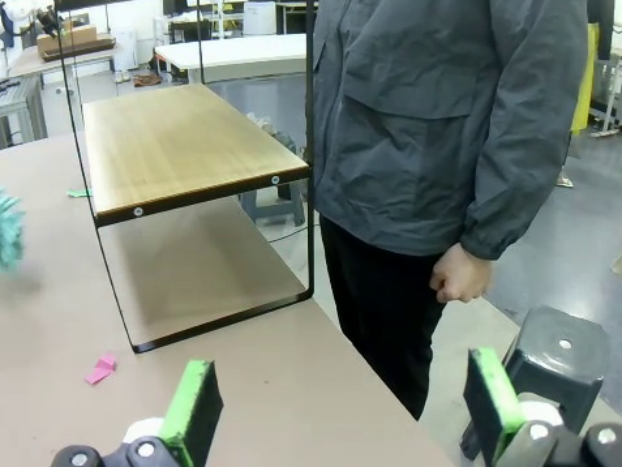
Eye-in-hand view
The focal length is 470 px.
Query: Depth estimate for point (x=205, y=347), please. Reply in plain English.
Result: Roughly 0.464 m.
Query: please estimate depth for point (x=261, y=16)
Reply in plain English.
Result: The camera is 5.543 m from point (x=261, y=16).
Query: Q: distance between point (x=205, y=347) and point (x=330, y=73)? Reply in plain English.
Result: Looks like 0.431 m.
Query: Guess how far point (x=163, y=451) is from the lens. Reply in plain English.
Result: Looks like 0.097 m.
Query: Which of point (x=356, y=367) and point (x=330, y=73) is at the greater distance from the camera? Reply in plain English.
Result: My answer is point (x=330, y=73).
